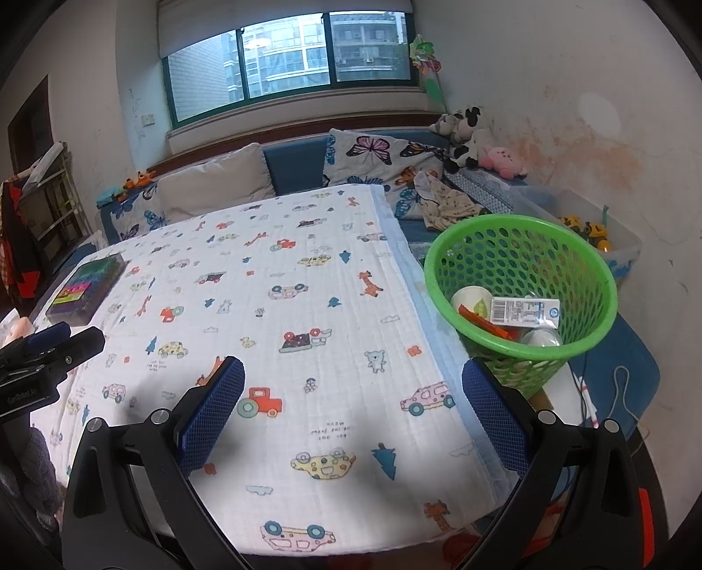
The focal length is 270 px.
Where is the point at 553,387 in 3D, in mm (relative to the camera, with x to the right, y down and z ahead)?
(453, 236, 451)

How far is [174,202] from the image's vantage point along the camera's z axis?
1.095 metres

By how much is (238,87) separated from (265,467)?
2331 mm

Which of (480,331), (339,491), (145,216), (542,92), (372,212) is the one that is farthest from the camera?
(145,216)

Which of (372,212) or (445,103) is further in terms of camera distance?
(445,103)

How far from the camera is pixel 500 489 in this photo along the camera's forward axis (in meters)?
0.137

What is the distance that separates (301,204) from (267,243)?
0.177 m

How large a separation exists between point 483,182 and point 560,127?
0.453m

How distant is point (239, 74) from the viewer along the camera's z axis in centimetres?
149.7

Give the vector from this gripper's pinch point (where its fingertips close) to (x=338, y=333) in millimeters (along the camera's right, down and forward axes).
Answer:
(-16, 17, 155)

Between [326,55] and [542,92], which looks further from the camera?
[326,55]

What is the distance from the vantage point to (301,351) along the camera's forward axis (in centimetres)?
26.9

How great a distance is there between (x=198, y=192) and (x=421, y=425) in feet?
4.342

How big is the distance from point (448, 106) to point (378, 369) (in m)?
1.786

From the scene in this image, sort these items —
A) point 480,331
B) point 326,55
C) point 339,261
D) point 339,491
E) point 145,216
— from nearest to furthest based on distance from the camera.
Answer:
point 339,491 → point 480,331 → point 339,261 → point 145,216 → point 326,55

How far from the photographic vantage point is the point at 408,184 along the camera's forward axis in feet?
3.790

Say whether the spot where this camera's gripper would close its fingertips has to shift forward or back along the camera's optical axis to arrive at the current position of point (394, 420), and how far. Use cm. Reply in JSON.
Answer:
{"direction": "forward", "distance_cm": 7.3}

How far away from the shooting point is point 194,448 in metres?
0.057

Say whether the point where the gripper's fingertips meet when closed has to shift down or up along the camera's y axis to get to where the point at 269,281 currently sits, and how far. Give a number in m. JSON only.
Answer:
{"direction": "up", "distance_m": 0.039}

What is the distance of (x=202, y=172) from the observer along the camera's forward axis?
42.41 inches

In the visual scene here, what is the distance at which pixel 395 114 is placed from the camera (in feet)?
4.670

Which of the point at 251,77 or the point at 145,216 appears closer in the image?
the point at 145,216

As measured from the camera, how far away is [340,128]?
4.689ft

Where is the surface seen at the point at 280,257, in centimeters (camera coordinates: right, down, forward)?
(-11.5, -4.1, 41.8)

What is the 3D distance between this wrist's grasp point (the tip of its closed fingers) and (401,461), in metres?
0.116

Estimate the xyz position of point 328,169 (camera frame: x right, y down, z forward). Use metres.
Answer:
(-0.117, -0.542, 1.211)

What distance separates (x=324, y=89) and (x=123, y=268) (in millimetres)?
1916
